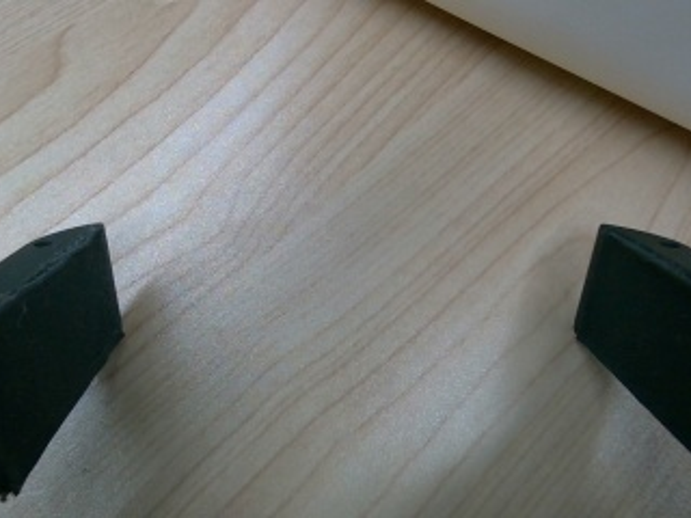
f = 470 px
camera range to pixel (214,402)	9.0 centimetres
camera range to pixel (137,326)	9.4 centimetres
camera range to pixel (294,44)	12.4 centimetres
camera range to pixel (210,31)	12.3 centimetres
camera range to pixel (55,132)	10.9 centimetres
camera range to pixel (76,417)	8.7 centimetres
